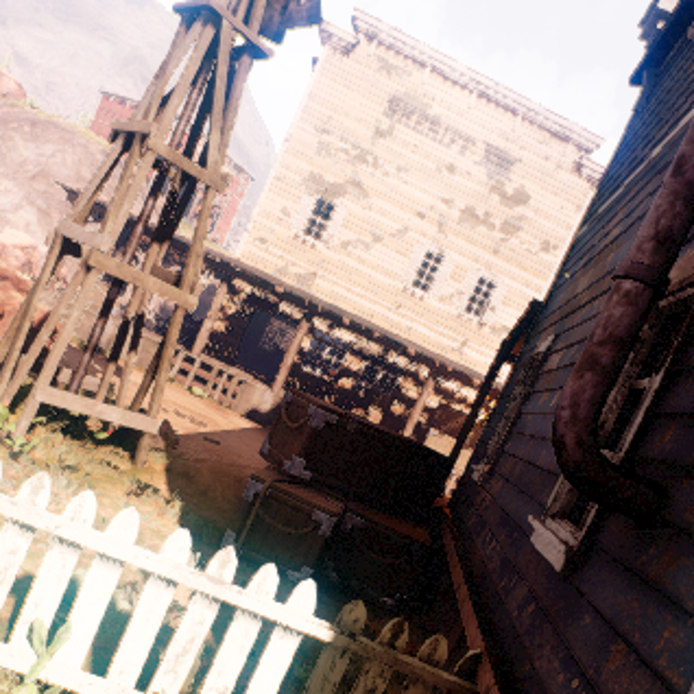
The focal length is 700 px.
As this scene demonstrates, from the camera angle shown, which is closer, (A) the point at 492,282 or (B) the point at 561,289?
(B) the point at 561,289

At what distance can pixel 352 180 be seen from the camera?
2417cm

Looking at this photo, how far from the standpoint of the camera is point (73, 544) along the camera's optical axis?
3.45 meters

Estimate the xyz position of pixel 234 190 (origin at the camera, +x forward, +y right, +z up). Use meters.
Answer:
(61.50, -9.39, 12.54)

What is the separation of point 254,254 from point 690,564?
22.4 m

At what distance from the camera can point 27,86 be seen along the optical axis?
264 feet

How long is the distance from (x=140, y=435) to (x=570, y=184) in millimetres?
19332

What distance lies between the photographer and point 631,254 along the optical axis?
2.68 m

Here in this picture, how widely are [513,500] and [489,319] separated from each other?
19456 mm

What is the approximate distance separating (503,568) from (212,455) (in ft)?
26.2

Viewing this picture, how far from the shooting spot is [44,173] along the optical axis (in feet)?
117

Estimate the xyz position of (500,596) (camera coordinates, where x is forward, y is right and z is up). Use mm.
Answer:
(4200, 973, -1586)

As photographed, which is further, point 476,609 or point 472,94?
point 472,94

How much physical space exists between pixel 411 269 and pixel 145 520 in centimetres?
1836

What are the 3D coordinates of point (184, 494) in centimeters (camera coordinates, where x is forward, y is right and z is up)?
(855, -202, -187)

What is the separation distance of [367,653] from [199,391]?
52.8ft

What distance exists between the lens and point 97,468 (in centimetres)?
790

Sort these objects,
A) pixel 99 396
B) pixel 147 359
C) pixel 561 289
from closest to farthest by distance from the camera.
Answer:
pixel 561 289 < pixel 99 396 < pixel 147 359

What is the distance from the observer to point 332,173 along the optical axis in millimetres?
24127

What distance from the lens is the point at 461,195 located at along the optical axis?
24384 mm

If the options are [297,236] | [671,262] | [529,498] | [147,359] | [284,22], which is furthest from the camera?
[297,236]

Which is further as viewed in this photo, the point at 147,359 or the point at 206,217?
the point at 147,359

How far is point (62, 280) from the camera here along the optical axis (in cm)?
2870
